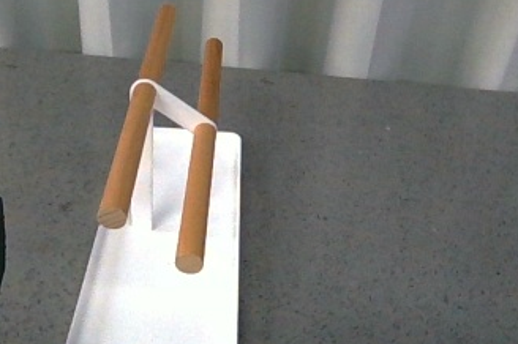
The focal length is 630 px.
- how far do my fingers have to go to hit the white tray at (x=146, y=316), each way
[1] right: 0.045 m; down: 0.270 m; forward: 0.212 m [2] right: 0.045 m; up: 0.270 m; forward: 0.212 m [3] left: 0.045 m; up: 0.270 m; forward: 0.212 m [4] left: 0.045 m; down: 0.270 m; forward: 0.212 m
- 4
